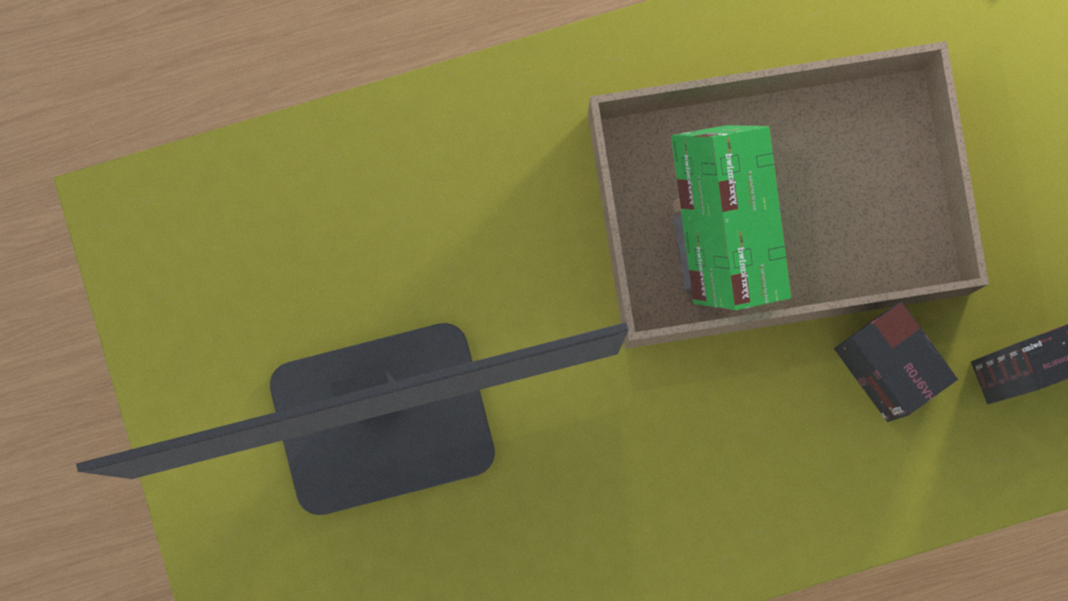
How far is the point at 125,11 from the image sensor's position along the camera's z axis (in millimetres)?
3542

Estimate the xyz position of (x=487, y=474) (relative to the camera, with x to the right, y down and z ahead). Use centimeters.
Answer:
(-5.1, 18.9, 282.2)

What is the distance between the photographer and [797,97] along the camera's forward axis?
2855 millimetres

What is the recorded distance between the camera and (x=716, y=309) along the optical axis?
283.4cm

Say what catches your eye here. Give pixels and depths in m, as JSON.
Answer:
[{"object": "box", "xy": [731, 216], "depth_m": 2.662}]

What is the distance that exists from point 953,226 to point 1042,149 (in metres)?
0.134

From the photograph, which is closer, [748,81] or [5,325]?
[748,81]

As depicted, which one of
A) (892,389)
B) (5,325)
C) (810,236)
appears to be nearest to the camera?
(892,389)

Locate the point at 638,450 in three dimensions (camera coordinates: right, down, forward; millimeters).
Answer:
(113, 162, 2824)

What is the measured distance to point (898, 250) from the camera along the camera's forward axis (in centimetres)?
284.0

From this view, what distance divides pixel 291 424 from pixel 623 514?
496mm

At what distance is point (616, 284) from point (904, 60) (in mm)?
390

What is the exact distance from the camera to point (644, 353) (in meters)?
2.833

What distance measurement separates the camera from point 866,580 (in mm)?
3473

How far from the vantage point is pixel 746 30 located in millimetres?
2865

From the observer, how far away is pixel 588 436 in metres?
2.825

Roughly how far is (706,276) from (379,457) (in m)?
0.410

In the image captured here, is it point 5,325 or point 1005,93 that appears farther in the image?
point 5,325
